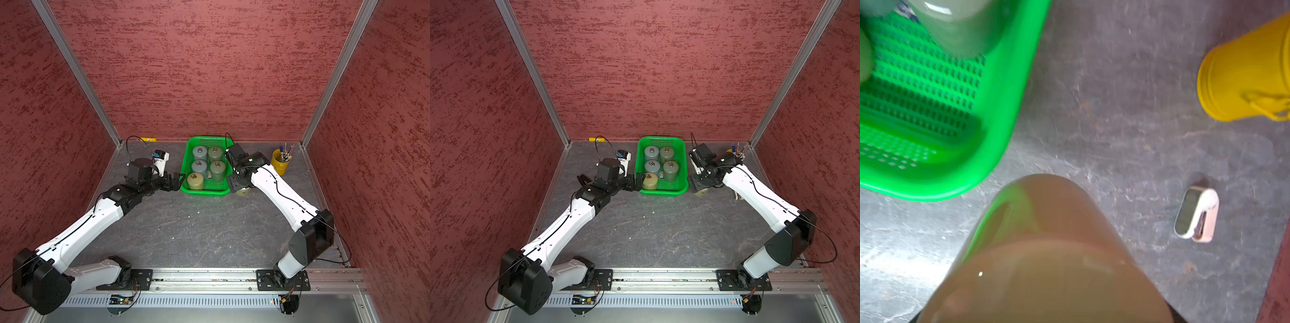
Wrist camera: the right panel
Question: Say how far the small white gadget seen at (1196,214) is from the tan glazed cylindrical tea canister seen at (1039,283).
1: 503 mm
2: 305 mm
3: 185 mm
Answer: 2: 305 mm

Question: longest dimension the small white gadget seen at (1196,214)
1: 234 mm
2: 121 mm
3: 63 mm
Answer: 3: 63 mm

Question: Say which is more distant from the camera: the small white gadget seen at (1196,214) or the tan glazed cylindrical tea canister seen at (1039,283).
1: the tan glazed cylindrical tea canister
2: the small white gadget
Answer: 2: the small white gadget

